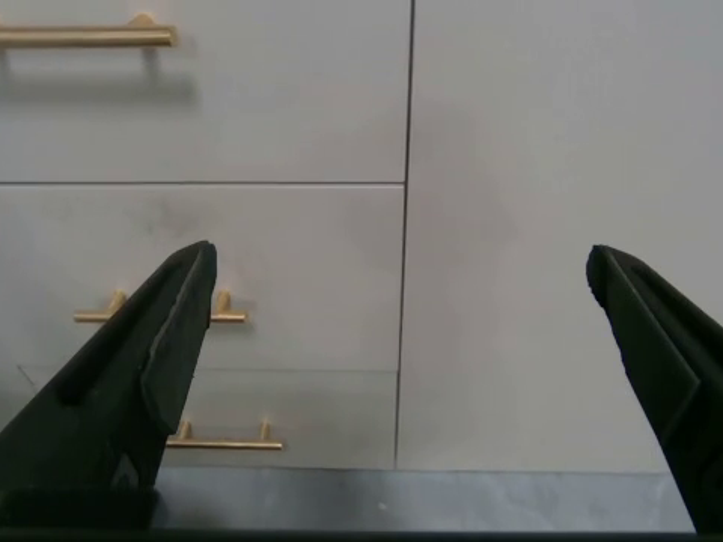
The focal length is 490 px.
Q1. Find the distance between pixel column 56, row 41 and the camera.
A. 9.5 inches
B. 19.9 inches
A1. A

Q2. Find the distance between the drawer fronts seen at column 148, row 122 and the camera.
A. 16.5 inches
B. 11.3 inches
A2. B

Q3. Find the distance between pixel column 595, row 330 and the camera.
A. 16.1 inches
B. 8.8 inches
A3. A

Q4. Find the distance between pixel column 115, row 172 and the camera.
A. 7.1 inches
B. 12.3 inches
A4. B

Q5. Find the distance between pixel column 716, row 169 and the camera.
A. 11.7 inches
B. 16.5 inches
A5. A

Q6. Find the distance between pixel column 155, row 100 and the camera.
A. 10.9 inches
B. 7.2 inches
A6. A

